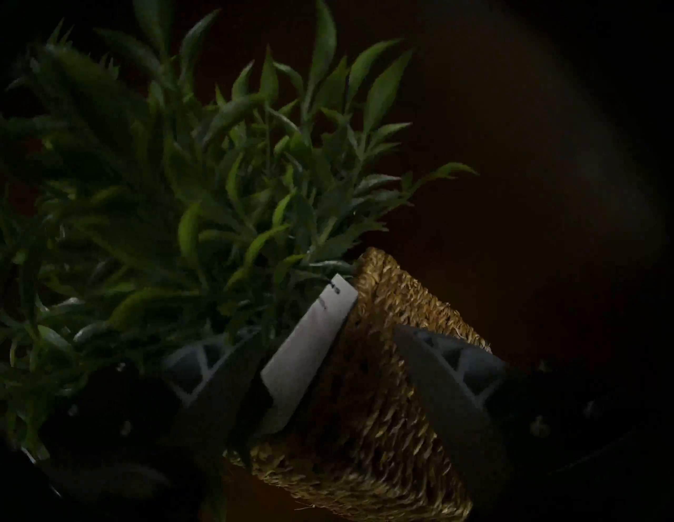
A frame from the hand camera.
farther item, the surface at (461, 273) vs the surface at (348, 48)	the surface at (461, 273)
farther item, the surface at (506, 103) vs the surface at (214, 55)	the surface at (214, 55)
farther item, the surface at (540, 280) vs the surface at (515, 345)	the surface at (515, 345)
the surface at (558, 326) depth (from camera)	9.4 inches
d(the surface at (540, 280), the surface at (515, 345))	3.7 inches
